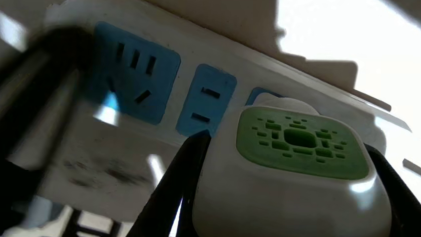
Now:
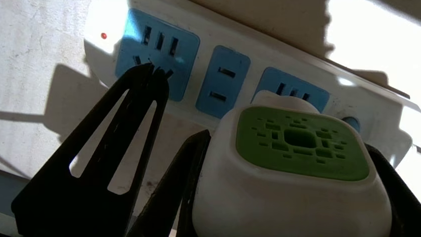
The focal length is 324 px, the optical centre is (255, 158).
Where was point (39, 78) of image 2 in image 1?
out of view
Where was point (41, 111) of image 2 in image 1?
out of view
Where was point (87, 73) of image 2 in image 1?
out of view
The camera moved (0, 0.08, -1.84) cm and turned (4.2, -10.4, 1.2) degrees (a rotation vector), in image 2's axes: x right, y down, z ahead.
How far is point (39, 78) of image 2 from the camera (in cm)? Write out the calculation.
Match in image 1: out of view, so can't triangulate
Depth by eye ≈ 18.9 cm
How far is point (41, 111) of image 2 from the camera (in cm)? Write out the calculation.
Match in image 1: out of view, so can't triangulate
Depth by eye ≈ 19.9 cm
